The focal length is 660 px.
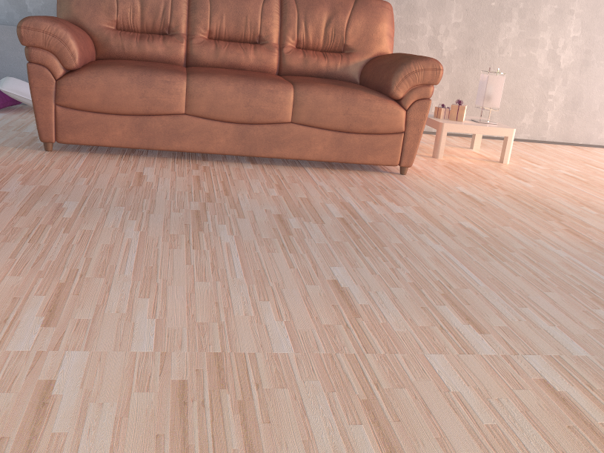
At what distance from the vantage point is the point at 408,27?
5233mm

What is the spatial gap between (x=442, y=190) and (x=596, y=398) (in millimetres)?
2062

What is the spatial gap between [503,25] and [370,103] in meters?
2.39

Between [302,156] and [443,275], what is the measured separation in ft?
5.15

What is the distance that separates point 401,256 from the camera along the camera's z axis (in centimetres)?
235

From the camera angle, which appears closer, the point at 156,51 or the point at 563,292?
the point at 563,292

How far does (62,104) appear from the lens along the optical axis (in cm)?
330

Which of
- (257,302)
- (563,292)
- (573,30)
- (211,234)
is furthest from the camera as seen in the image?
(573,30)

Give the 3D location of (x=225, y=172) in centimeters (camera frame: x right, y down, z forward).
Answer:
(-39, -27, 335)

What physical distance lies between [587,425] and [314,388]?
59 cm

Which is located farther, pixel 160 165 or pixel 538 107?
pixel 538 107

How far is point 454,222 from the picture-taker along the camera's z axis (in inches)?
114

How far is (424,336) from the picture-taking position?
1733 millimetres

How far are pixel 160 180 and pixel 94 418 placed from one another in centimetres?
192

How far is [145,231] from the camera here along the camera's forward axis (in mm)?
2320

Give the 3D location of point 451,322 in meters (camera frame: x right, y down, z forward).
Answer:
(0.42, 0.27, 1.83)

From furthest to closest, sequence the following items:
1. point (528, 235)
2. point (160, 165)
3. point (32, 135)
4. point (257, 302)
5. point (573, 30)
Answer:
point (573, 30) > point (32, 135) > point (160, 165) > point (528, 235) > point (257, 302)

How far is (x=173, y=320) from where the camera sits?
167cm

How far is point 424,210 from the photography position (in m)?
3.02

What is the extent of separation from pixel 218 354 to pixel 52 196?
142 cm

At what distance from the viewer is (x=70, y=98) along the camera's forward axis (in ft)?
10.8

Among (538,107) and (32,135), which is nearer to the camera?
(32,135)

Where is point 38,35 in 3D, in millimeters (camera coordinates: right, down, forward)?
(-1262, -916, 3181)
